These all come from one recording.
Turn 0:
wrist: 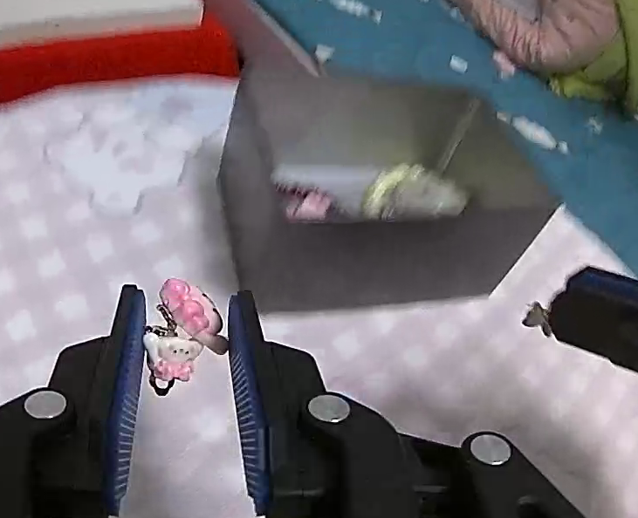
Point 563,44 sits 43.5in from the camera.
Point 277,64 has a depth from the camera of 42.1in.
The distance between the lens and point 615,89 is 47.8in.
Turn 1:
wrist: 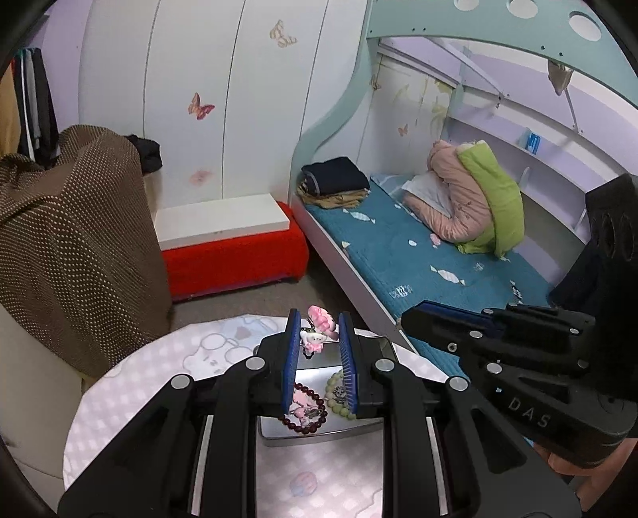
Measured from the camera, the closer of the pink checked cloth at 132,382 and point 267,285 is the pink checked cloth at 132,382.
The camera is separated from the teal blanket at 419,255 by 39.5in.
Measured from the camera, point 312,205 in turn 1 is 46.8in away.
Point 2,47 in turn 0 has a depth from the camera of 32.9in.
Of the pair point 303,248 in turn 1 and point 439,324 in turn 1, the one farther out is point 303,248 in turn 1.
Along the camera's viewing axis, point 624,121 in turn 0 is 48.7in out.
